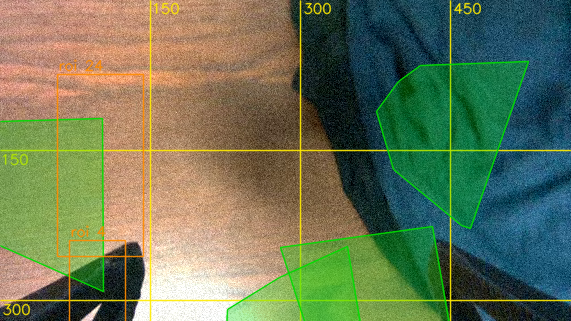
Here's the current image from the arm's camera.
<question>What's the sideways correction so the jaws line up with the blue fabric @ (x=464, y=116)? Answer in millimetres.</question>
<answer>right 154</answer>
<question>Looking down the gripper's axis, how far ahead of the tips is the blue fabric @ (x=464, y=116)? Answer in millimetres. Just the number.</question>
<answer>167</answer>
